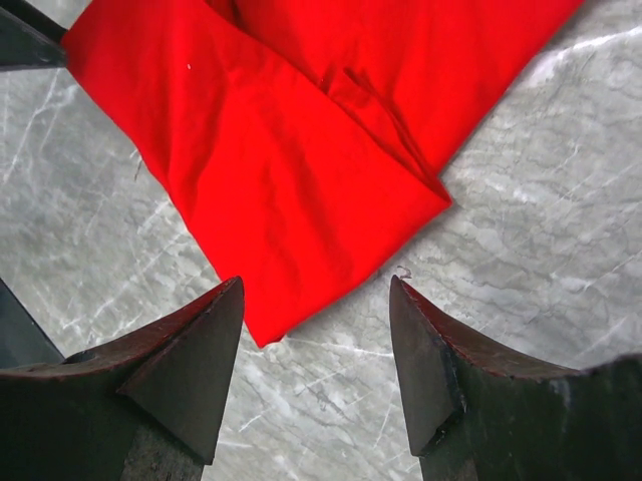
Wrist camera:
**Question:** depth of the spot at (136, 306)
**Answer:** 0.351 metres.

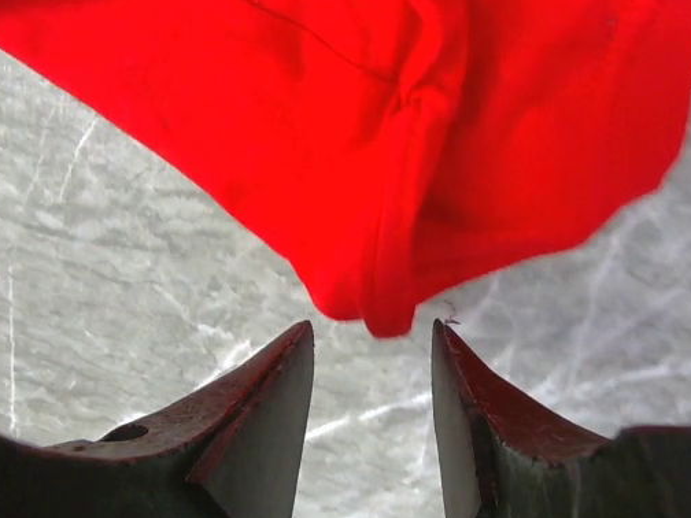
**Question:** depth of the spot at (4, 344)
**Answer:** 0.227 metres.

